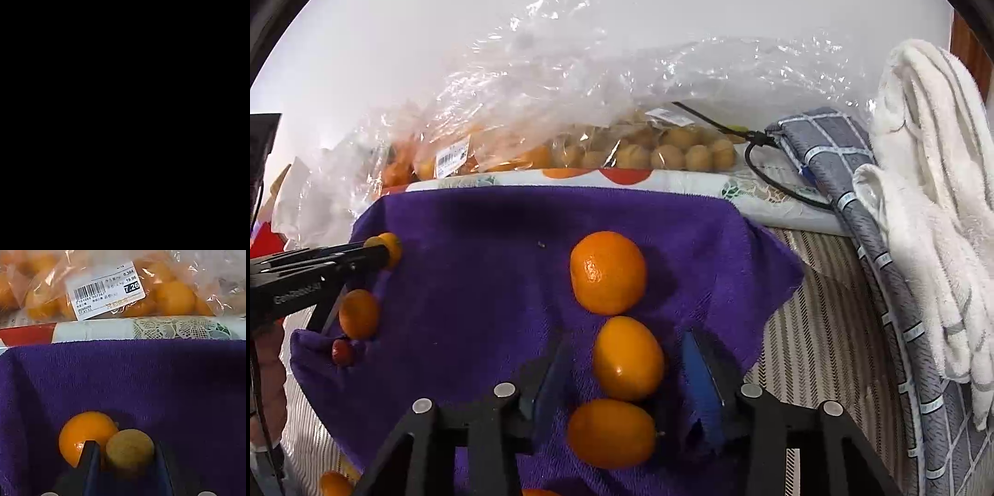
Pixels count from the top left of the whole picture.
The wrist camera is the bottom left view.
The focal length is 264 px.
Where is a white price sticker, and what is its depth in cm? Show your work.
Location: (105, 295)
Endpoints: (69, 301), (138, 276)
Apparent span = √((138 − 69)² + (301 − 276)²) = 73 px
Real span ≈ 5.7 cm
Distance from the camera = focal length × real span ÷ apparent span = 264 × 5.7 ÷ 73 = 20.6 cm
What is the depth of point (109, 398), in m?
0.164
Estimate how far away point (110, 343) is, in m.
0.157
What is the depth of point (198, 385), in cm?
17.0
